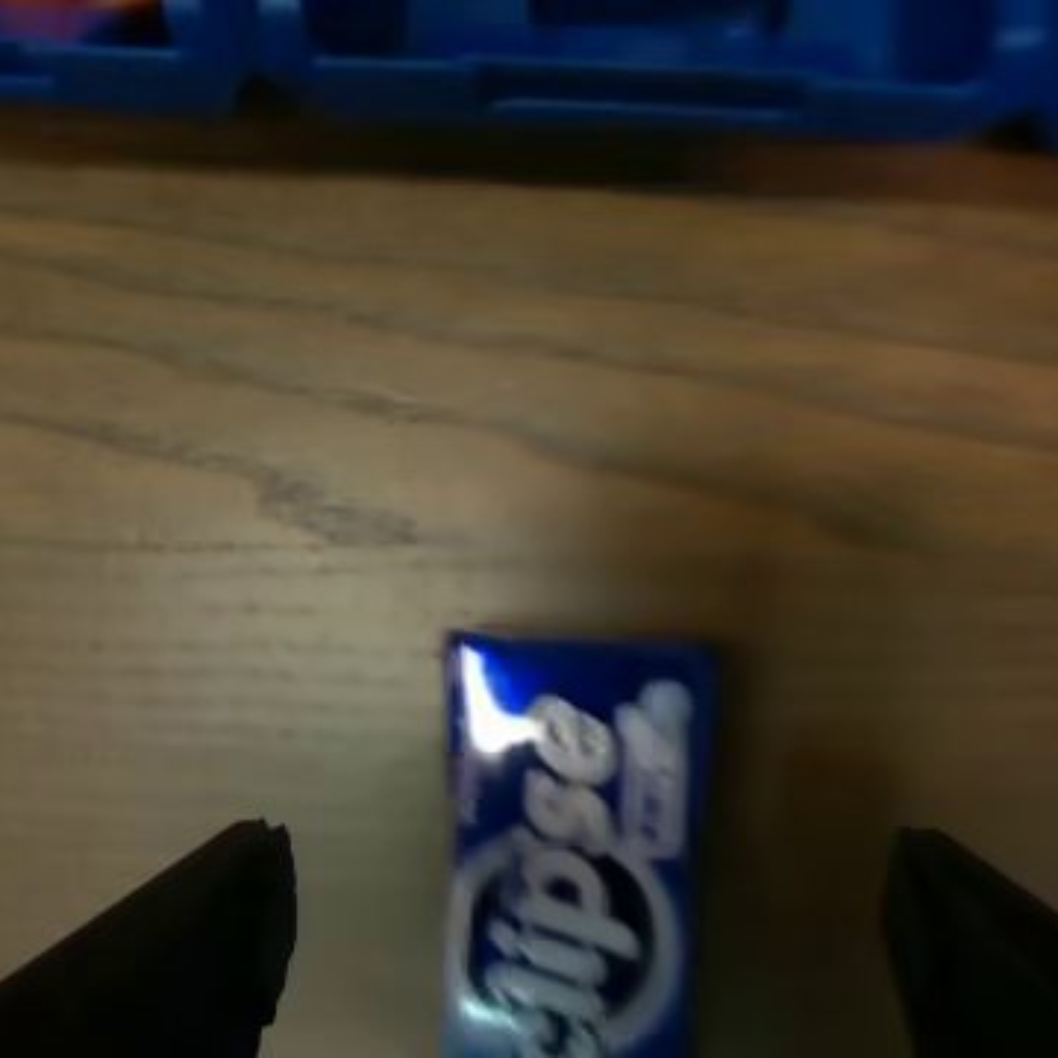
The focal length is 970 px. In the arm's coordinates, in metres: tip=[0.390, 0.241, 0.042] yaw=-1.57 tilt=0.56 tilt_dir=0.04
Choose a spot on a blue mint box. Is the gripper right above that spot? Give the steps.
Blue mint box: pixel (583, 715)
Going straight down, the gripper lands at: (608, 788)
Gap right in the picture ≈ -0.003 m
Gap up in the picture ≈ 0.009 m
Picture right, in the arm's axes = (cos(yaw), sin(yaw)) = (cos(-1.57), sin(-1.57)) = (0.001, -1.000)
Picture up, in the arm's axes = (-sin(yaw), cos(yaw)) = (1.000, 0.001)
Move = gap right × picture right + gap up × picture up = -0.003 × (0.001, -1.000) + 0.009 × (1.000, 0.001) = (0.009, 0.003) m
Target = tip + move = (0.390, 0.241) + (0.009, 0.003) = (0.399, 0.244) m
Length of the move = √(0.009² + 0.003²) = 0.009 m
Lined up (within 0.02 m)? 0.009 < 0.02, so yes
